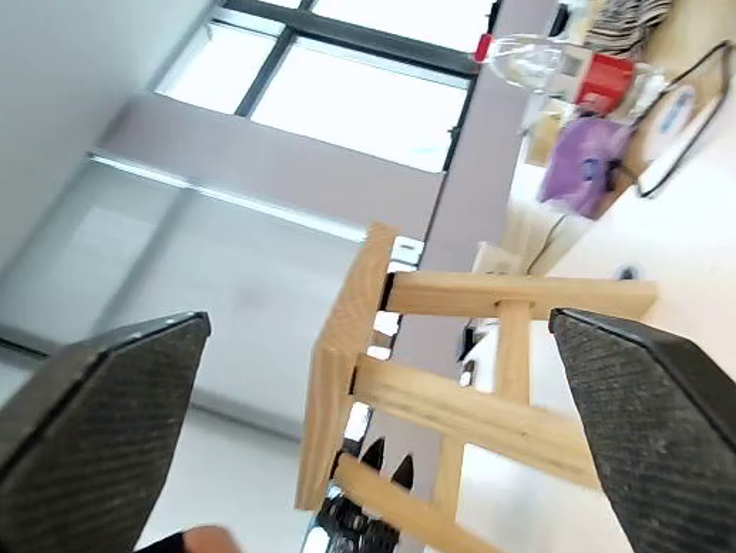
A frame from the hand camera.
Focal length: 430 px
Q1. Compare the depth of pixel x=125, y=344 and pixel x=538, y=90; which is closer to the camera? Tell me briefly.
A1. Pixel x=125, y=344 and pixel x=538, y=90 differ in depth, and the closer of them is pixel x=125, y=344.

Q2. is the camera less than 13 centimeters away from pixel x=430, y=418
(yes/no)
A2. no

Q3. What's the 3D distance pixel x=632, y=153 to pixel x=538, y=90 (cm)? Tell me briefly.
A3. distance from pixel x=632, y=153 to pixel x=538, y=90 is roughly 13.8 centimeters

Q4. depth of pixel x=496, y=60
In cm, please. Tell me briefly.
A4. The range from the camera to pixel x=496, y=60 is 54.5 centimeters.

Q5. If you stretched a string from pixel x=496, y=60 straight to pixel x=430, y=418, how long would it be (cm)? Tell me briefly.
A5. The Euclidean distance from pixel x=496, y=60 to pixel x=430, y=418 measures 46.3 centimeters.

